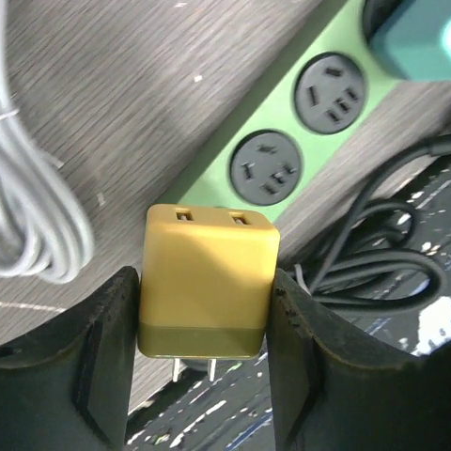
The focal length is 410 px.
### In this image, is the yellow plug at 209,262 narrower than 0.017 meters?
no

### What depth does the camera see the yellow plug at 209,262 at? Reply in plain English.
Along the camera's viewing axis, the yellow plug at 209,262 is 0.117 meters out.

